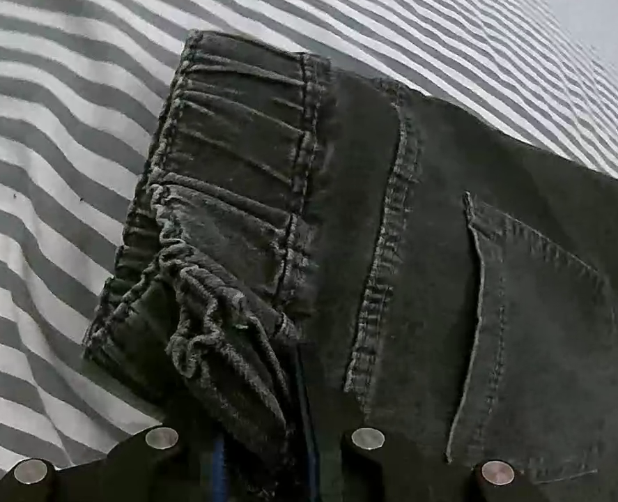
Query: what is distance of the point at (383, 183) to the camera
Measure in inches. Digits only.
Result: 6.1
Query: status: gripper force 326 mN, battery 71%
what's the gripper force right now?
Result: the gripper force is 326 mN.
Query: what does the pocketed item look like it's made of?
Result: faded denim or similar cotton
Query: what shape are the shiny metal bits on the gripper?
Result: round, like little discs
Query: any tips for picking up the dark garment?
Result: pinch the bunched-up edge firmly and lift slowly
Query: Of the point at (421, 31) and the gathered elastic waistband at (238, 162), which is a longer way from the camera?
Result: point at (421, 31)
